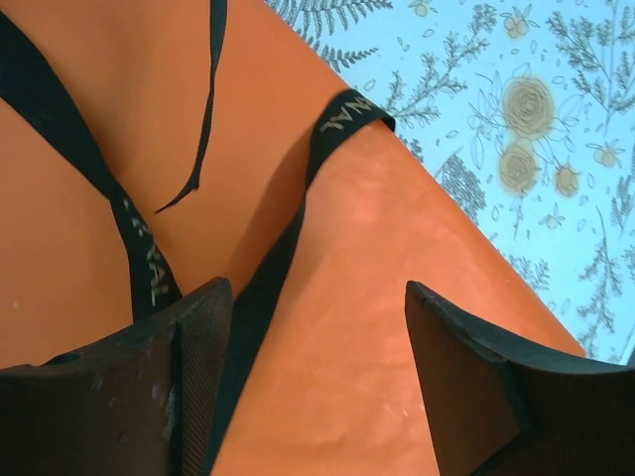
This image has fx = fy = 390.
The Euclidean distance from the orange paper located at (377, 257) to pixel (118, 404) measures 147 mm.
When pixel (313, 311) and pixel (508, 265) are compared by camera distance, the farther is pixel (508, 265).
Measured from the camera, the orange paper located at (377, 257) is 197 mm away.
